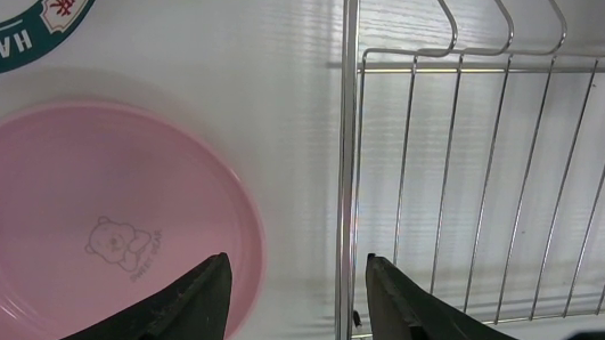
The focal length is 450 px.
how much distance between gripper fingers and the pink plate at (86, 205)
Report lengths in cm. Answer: Distance is 20 cm.
